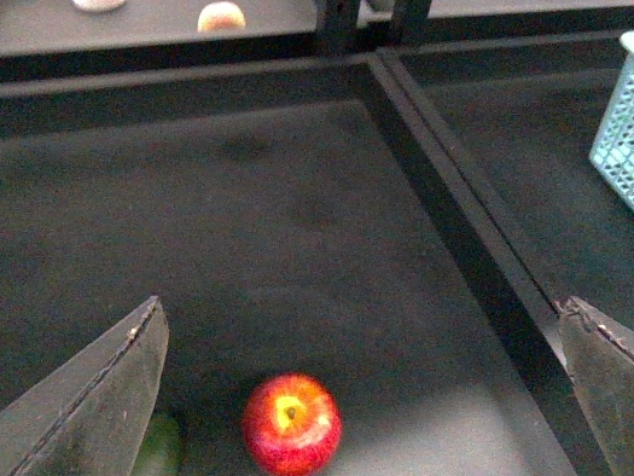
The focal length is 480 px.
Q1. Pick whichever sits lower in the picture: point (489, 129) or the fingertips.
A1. The fingertips are lower in the picture.

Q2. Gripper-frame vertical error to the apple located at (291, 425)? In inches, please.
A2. The up/down offset of the apple located at (291, 425) from the tool axis, in the gripper's own frame, is 10.4 inches down.

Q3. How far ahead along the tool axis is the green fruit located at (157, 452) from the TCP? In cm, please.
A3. The green fruit located at (157, 452): 13.8 centimetres.

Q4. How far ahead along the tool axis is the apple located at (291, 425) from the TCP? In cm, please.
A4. The apple located at (291, 425): 15.6 centimetres.

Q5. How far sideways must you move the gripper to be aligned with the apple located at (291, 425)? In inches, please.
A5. 1.0 inches left to line up with the apple located at (291, 425).

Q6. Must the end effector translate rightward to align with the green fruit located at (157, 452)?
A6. no

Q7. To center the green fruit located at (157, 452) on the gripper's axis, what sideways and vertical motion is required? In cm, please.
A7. To center the green fruit located at (157, 452) on the tool axis, the gripper moves 12.5 centimetres left and 27.1 centimetres down.

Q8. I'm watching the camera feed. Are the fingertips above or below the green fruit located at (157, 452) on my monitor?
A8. In the photo, the fingertips are above the green fruit located at (157, 452).

